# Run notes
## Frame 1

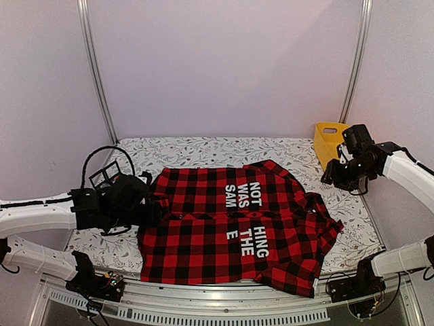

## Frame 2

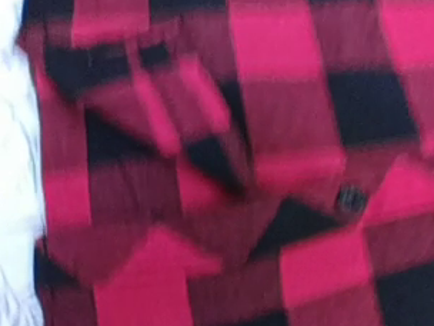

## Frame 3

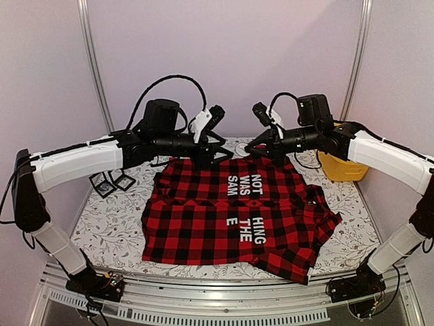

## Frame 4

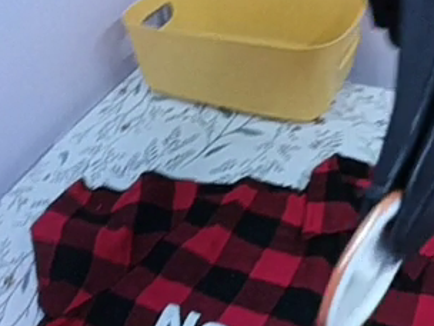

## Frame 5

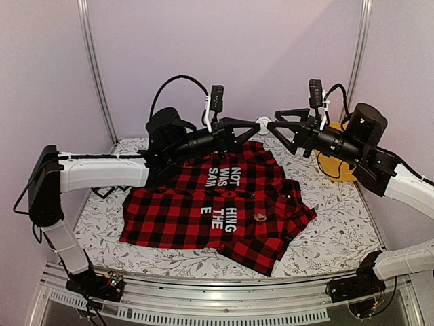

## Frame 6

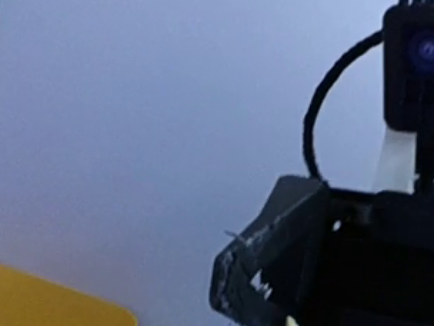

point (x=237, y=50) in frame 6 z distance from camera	62 centimeters
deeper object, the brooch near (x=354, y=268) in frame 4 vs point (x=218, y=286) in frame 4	Point (x=218, y=286) in frame 4
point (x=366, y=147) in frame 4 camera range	56 centimeters
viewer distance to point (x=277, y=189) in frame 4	52 centimeters
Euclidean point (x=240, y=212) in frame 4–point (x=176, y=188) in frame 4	8 centimeters
